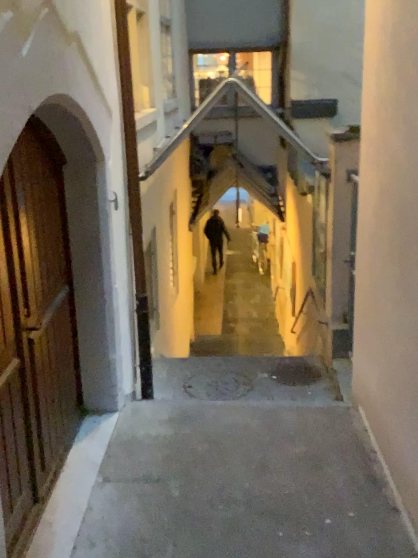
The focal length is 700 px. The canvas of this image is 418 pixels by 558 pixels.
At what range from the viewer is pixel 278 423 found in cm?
477

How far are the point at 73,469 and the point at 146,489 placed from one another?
52 cm

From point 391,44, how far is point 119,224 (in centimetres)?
219

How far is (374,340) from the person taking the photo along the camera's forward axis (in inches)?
174

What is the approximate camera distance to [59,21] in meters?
3.40

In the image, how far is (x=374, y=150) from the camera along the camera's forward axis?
14.0ft

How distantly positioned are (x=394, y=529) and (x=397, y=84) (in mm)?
2279

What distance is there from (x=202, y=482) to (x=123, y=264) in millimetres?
1690

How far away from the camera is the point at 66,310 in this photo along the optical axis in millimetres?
4676

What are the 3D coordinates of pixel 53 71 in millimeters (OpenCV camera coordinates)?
(-723, -962, 3215)

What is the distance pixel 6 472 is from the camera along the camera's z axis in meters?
3.30

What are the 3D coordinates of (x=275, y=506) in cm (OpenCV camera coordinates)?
(36, 122, 377)

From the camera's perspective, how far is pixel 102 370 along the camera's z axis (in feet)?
16.2

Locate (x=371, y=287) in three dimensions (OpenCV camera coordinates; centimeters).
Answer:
(105, 5, 449)

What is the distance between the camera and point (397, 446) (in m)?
3.78

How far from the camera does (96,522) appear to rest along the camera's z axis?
144 inches
